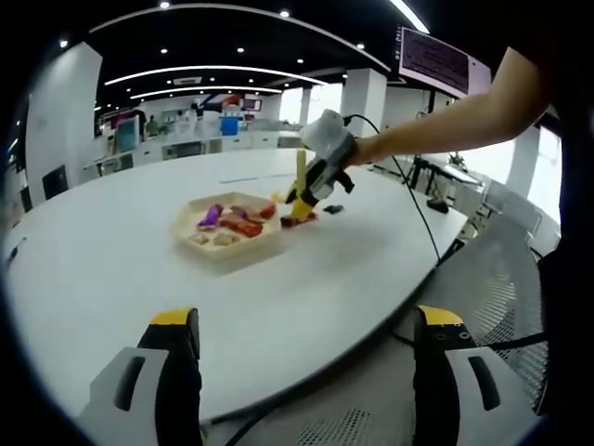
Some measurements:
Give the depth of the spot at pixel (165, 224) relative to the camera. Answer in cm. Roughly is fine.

34

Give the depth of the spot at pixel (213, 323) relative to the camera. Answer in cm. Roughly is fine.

18

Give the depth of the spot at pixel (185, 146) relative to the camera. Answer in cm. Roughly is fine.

252

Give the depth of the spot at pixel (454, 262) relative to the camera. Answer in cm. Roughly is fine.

29

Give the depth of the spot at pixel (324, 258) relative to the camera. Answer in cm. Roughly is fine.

31

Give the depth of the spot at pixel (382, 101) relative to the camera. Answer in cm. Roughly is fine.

360

